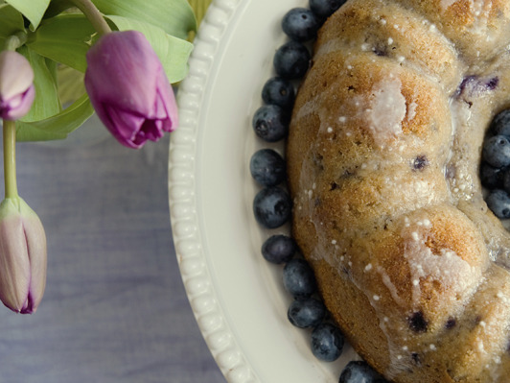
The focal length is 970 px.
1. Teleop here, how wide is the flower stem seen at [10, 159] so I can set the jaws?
4 millimetres
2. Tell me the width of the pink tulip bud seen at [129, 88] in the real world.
31 millimetres
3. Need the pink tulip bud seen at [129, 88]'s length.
46 millimetres
